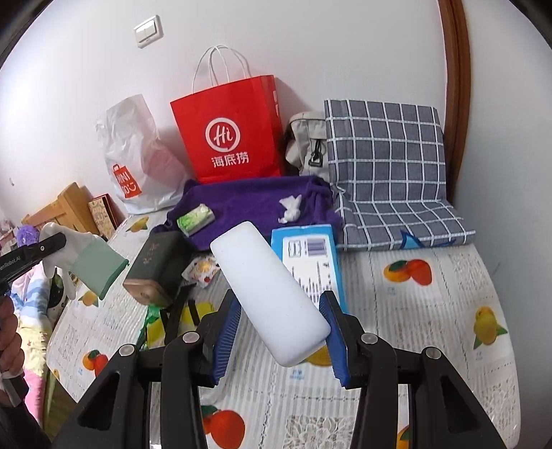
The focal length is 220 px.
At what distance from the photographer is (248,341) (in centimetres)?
25.8

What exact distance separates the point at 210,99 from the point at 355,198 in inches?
14.87

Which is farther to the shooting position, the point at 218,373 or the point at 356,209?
the point at 356,209

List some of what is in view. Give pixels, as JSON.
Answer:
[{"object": "table", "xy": [472, 378]}]

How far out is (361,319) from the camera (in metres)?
0.254

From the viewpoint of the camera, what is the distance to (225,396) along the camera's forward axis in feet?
0.654

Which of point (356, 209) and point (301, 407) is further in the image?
point (356, 209)

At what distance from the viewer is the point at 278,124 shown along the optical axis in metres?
0.505

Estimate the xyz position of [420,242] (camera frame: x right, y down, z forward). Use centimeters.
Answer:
(23.8, 2.6, 31.0)

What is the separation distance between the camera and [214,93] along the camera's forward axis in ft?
1.350

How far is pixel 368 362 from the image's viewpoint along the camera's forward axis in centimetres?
6.0

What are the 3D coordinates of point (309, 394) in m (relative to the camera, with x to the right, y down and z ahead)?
(0.037, 0.188, 0.191)

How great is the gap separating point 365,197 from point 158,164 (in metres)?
0.491

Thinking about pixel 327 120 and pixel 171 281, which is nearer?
pixel 171 281

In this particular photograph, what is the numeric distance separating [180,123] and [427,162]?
0.567m

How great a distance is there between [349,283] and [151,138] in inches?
21.38

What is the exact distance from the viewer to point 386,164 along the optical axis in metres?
0.394

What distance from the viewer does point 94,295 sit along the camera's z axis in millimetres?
354
